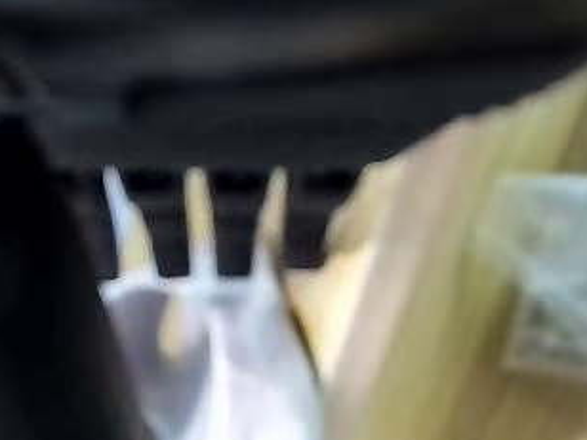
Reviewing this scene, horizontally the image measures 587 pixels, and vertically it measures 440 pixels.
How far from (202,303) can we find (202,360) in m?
0.02

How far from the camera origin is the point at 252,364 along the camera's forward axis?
16.2 cm

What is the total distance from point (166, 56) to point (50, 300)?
0.101 ft

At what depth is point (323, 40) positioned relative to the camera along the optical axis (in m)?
0.06

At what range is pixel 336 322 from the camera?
151mm

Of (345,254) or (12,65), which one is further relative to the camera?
(345,254)

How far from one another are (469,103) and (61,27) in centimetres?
4.2

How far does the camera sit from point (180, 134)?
65 millimetres

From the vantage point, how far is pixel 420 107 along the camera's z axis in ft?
0.21

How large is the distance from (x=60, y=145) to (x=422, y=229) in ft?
0.32

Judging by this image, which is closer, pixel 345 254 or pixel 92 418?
pixel 92 418

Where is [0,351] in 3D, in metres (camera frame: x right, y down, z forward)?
(-0.032, 0.014, 0.059)

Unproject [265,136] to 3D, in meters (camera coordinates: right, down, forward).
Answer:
(-0.003, -0.010, 0.068)

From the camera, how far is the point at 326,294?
0.506ft

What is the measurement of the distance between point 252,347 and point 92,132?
0.11m

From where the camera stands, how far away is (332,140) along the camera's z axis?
69mm

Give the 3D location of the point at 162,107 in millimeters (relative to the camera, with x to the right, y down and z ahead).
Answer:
(-14, -12, 62)

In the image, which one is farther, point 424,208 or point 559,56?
point 424,208

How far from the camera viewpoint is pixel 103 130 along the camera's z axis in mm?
64

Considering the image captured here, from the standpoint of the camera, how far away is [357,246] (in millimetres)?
147

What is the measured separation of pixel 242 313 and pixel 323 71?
4.61 inches
